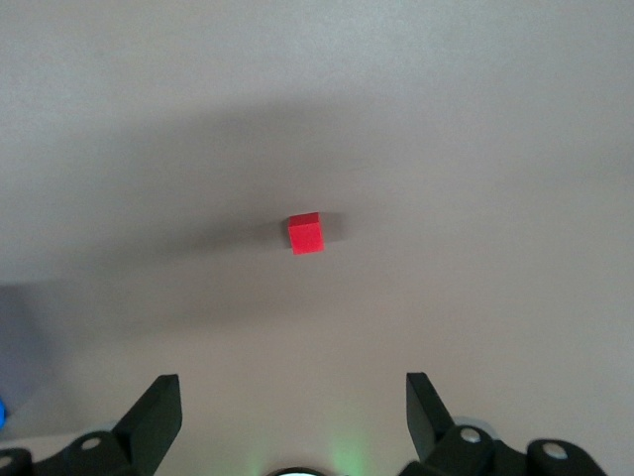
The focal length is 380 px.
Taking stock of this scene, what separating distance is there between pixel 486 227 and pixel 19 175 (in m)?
0.547

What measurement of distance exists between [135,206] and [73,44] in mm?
173

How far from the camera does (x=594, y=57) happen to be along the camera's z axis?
390 mm

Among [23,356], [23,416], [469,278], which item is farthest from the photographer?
[23,416]

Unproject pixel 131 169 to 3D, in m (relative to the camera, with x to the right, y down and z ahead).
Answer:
(-0.211, -0.079, 0.429)

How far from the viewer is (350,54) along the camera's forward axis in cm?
38.6

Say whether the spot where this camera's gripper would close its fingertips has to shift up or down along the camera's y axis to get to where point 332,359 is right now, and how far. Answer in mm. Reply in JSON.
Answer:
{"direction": "down", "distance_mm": 110}

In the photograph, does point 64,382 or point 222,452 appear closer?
point 64,382

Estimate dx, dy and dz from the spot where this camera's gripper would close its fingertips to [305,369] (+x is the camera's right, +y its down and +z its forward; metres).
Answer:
(-0.009, 0.126, 0.386)

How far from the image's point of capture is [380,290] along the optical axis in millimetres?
499

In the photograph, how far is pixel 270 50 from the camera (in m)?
0.383

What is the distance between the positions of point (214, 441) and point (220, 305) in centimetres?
25.9

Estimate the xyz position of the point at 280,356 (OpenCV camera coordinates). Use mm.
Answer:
(-54, 165, 540)

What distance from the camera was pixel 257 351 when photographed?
53.5 cm

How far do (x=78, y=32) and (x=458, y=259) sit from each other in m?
0.483

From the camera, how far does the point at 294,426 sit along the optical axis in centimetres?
59.7

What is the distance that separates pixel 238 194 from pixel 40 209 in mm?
234

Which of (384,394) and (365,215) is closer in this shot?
(365,215)

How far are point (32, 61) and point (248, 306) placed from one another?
35.3 centimetres

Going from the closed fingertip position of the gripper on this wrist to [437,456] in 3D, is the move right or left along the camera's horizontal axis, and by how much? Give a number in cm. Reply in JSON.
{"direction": "right", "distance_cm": 4.1}

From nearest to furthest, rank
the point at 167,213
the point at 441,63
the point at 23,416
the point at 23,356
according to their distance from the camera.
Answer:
the point at 441,63 → the point at 167,213 → the point at 23,356 → the point at 23,416

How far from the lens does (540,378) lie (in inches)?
22.29

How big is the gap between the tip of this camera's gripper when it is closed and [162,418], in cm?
5.4

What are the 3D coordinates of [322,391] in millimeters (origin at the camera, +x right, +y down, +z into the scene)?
(5, 225, 568)

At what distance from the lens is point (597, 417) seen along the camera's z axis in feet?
1.976

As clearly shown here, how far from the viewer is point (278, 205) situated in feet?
1.476

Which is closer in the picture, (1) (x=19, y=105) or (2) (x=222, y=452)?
(1) (x=19, y=105)
